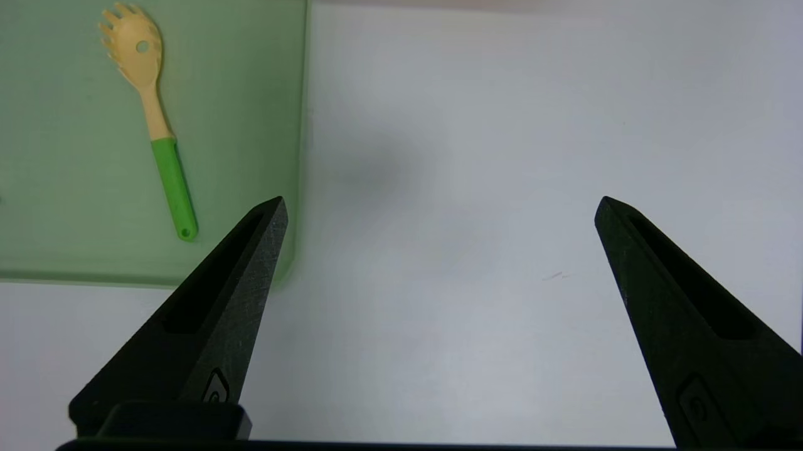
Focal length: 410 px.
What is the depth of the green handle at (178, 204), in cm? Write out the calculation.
Actual span: about 7.7 cm
Edges: (162, 138), (188, 240)
Span in pixels = sqrt((188 - 162)^2 + (240 - 138)^2) = 105 px
Depth = focal length * actual span / span in pixels = 410 * 7.7 / 105 = 30.1 cm
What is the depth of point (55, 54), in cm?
30.8
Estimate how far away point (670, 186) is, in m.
0.322
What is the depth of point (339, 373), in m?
0.311
